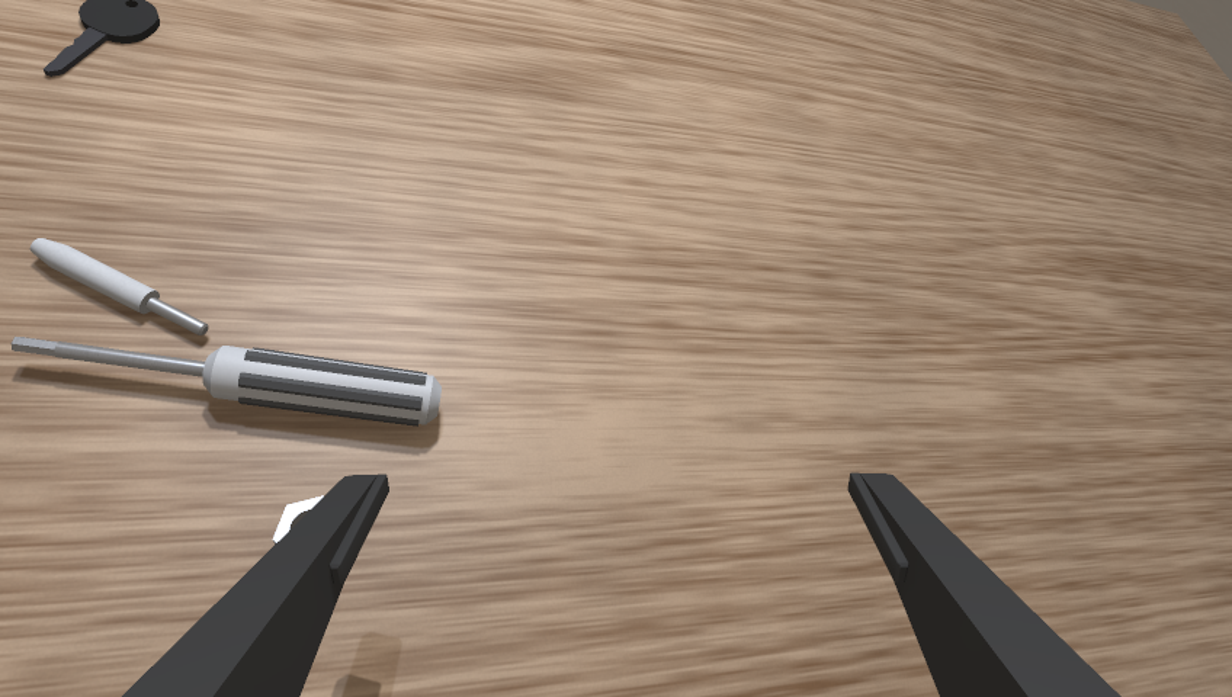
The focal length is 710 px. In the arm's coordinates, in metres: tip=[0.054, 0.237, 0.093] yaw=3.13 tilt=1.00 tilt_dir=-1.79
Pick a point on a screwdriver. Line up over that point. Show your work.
Screwdriver: pixel (281, 379)
Spot straight below the gripper: (554, 553)
Gap right in the image ≈ -0.083 m
Gap up in the image ≈ 0.038 m
Image right, in the arm's axes = (cos(yaw), sin(yaw)) = (cos(3.13), sin(3.13)) = (-1.000, 0.012)
Image up, in the arm's axes = (-sin(yaw), cos(yaw)) = (-0.012, -1.000)
Move = gap right × image right + gap up × image up = -0.083 × (-1.000, 0.012) + 0.038 × (-0.012, -1.000) = (0.083, -0.039) m
New position = tip + move = (0.054, 0.237) + (0.083, -0.039) = (0.137, 0.198) m
Length of the move = √(0.083² + (-0.039)²) = 0.092 m
Already lined up (within 0.02 m)? 0.092 ≥ 0.02, so no
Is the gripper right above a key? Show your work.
Key: pixel (105, 28)
Spot straight below the gripper: (554, 553)
Gap right in the image ≈ -0.173 m
Gap up in the image ≈ 0.173 m
Image right, in the arm's axes = (cos(yaw), sin(yaw)) = (cos(3.13), sin(3.13)) = (-1.000, 0.012)
Image up, in the arm's axes = (-sin(yaw), cos(yaw)) = (-0.012, -1.000)
Move = gap right × image right + gap up × image up = -0.173 × (-1.000, 0.012) + 0.173 × (-0.012, -1.000) = (0.171, -0.175) m
New position = tip + move = (0.054, 0.237) + (0.171, -0.175) = (0.225, 0.062) m
Length of the move = √(0.171² + (-0.175)²) = 0.245 m
Lined up (within 0.02 m)? 0.245 ≥ 0.02, so no
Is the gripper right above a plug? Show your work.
Plug: pixel (111, 283)
Spot straight below the gripper: (554, 553)
Gap right in the image ≈ -0.136 m
Gap up in the image ≈ 0.065 m
Image right, in the arm's axes = (cos(yaw), sin(yaw)) = (cos(3.13), sin(3.13)) = (-1.000, 0.012)
Image up, in the arm's axes = (-sin(yaw), cos(yaw)) = (-0.012, -1.000)
Move = gap right × image right + gap up × image up = -0.136 × (-1.000, 0.012) + 0.065 × (-0.012, -1.000) = (0.135, -0.067) m
New position = tip + move = (0.054, 0.237) + (0.135, -0.067) = (0.189, 0.170) m
Length of the move = √(0.135² + (-0.067)²) = 0.151 m
Lined up (within 0.02 m)? 0.151 ≥ 0.02, so no
